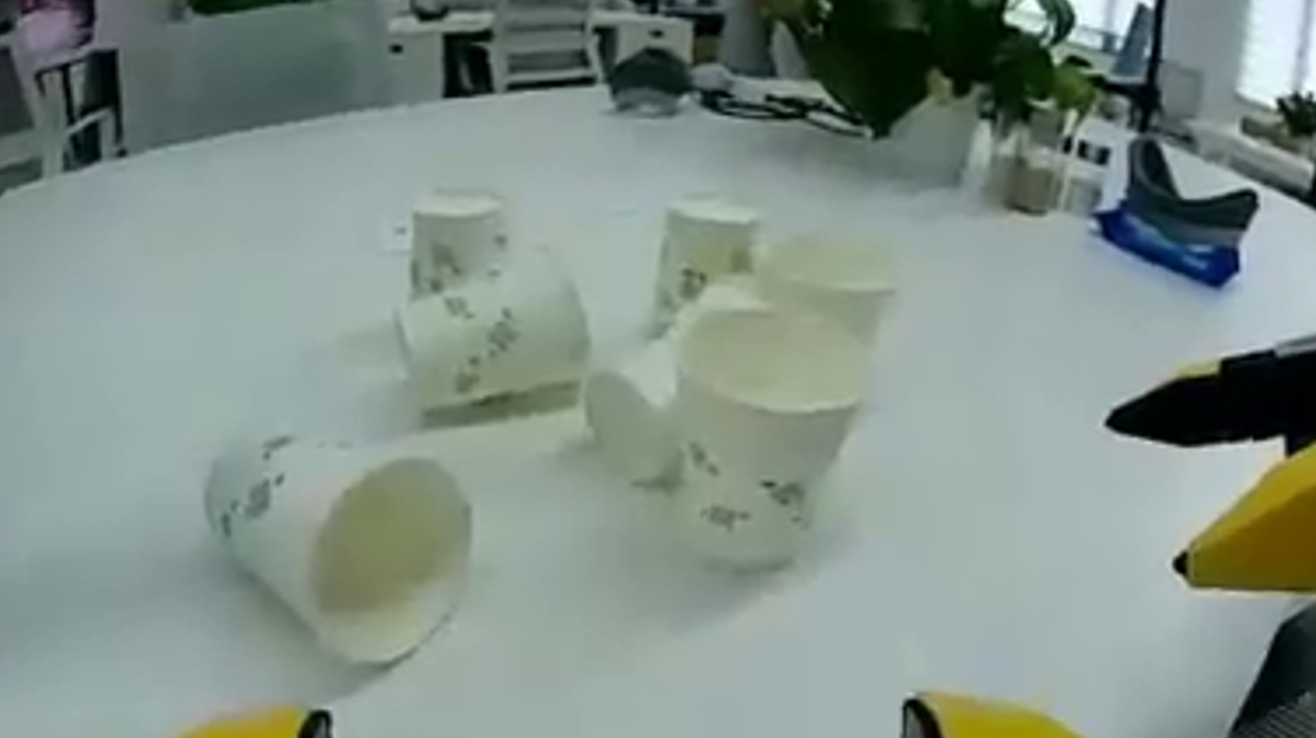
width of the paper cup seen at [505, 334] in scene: 5.7 cm
